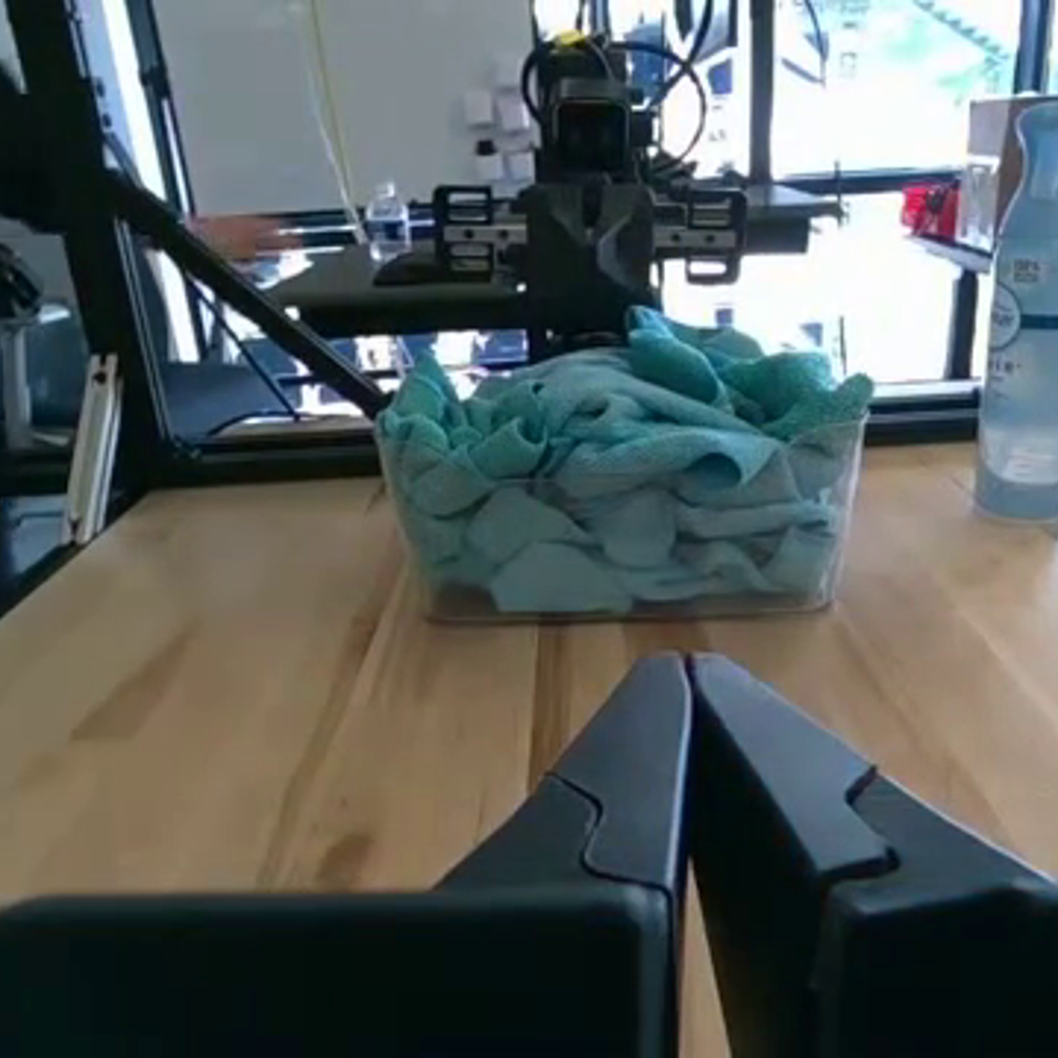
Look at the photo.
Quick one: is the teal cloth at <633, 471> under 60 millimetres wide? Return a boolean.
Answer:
false
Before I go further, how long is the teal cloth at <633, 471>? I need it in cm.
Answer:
about 23.9 centimetres
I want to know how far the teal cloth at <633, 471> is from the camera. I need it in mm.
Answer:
about 463 millimetres
